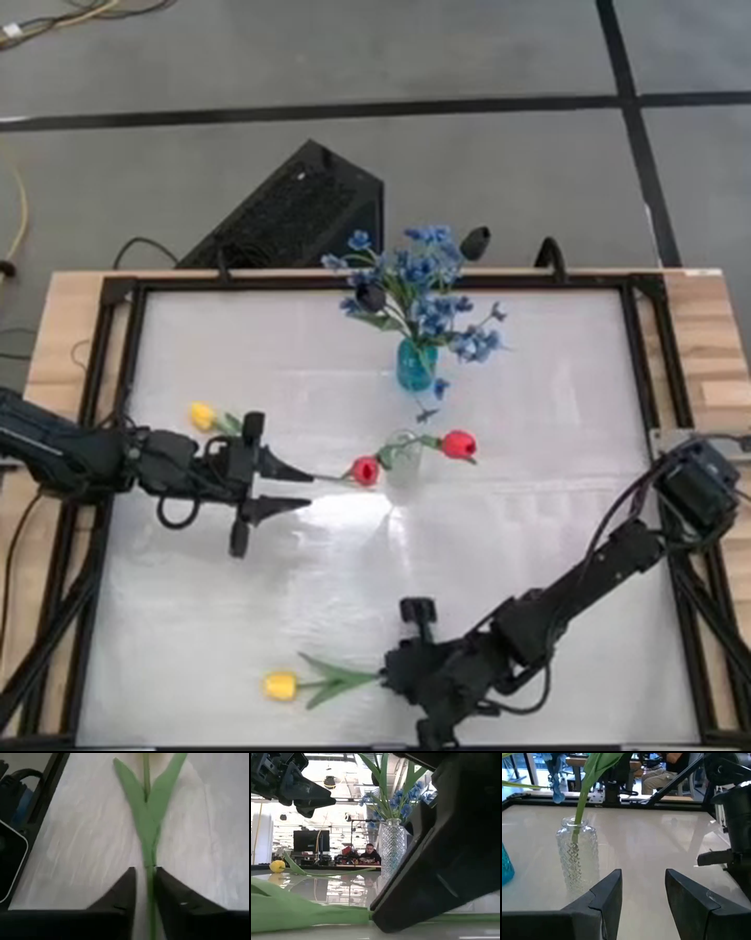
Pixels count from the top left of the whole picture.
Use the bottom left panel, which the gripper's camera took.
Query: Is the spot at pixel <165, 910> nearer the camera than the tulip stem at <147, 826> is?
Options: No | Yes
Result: Yes
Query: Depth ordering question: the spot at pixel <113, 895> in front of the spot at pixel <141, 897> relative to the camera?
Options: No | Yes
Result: Yes
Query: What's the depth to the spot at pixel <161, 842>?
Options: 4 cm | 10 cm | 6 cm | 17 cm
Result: 10 cm
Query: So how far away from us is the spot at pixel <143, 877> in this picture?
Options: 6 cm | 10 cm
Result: 10 cm
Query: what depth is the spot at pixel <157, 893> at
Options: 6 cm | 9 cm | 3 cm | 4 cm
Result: 9 cm
